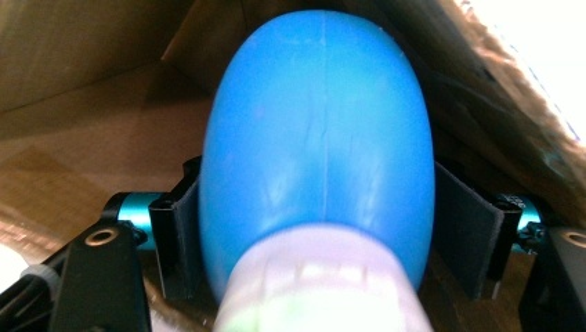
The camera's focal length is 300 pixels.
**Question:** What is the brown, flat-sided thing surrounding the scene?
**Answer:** It looks like a cardboard box

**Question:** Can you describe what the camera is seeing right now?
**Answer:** A smooth, rounded blue object with a pale, whitish end sits between two black gripper fingers. Behind it are the brown walls of what looks like a cardboard box. Bright light comes in at the upper right.

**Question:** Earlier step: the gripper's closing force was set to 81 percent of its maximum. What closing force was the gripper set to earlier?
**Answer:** It was set to 81 percent of its maximum.

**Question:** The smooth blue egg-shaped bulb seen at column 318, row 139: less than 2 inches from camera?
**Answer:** nope

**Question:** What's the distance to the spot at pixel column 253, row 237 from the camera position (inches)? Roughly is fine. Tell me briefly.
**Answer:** Looks like 2 inches.

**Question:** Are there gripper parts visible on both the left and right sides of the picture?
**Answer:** Yes, black gripper parts can be seen on both sides.

